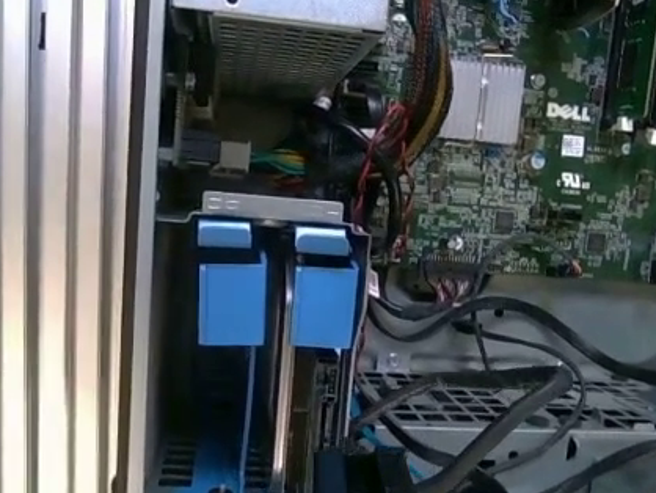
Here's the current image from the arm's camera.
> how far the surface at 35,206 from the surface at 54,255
Around 28mm
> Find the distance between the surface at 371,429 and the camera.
Around 251mm
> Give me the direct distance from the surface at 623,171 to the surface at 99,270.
Around 300mm
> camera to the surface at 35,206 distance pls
Around 328mm
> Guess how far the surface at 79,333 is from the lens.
Around 336mm
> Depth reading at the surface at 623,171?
Around 361mm
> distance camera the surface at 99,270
Around 336mm
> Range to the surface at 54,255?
Around 332mm
